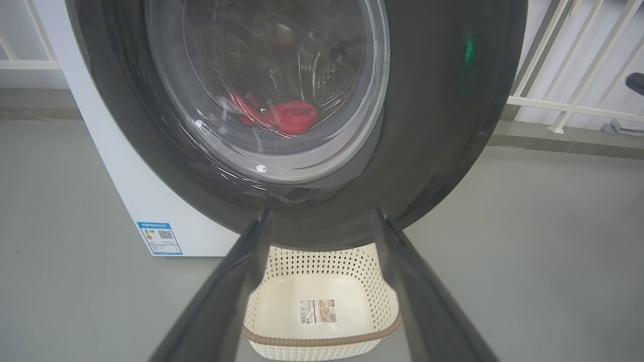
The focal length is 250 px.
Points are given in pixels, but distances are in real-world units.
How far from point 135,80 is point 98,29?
0.069m

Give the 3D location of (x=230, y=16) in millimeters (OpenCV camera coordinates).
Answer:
(-133, -236, 355)

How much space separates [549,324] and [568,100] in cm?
137.6

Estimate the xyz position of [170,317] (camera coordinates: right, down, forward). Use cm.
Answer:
(-30.5, 28.7, 48.9)

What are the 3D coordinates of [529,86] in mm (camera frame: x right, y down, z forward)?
(1137, -490, 1293)

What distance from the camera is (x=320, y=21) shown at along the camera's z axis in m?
0.359

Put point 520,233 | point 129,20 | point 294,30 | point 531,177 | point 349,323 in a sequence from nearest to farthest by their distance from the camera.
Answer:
point 129,20, point 294,30, point 349,323, point 520,233, point 531,177

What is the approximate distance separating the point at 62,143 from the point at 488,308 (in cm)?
157.8

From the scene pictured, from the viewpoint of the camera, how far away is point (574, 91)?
49.91 inches

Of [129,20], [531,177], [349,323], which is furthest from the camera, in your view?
[531,177]

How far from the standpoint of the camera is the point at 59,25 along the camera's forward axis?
29.3 cm

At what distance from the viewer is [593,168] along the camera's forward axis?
112.2cm

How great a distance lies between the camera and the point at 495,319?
53.0 cm

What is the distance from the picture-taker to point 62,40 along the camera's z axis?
0.304 metres

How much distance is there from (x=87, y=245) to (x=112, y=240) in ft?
0.192

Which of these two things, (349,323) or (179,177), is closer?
(179,177)

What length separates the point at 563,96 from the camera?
128.4cm

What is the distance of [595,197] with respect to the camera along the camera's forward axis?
3.060 feet

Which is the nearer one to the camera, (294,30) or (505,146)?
(294,30)

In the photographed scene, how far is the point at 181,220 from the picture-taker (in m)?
0.509

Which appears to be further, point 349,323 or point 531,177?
point 531,177

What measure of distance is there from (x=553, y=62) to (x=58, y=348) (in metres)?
2.087

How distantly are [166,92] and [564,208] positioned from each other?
1255mm
